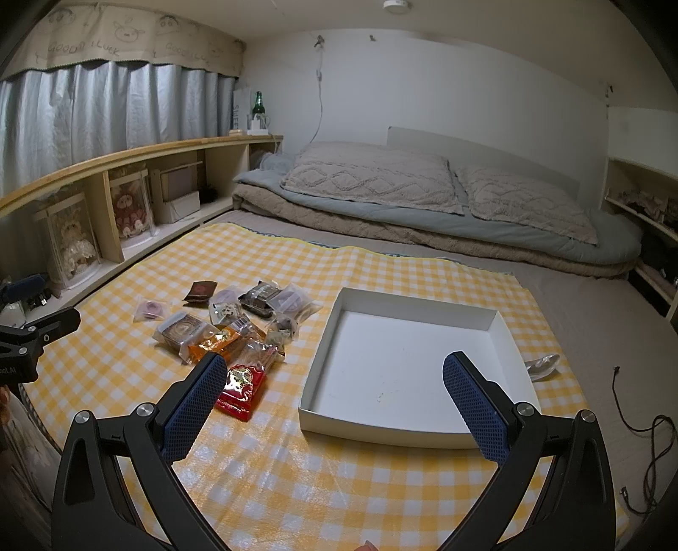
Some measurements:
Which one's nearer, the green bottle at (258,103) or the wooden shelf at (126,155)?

the wooden shelf

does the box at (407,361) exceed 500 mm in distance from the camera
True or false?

false

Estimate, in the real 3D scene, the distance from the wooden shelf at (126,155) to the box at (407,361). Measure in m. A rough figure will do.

0.84 m

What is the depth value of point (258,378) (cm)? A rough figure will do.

32 cm

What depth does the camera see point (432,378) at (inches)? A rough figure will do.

14 in

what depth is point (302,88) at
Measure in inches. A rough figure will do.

44 in

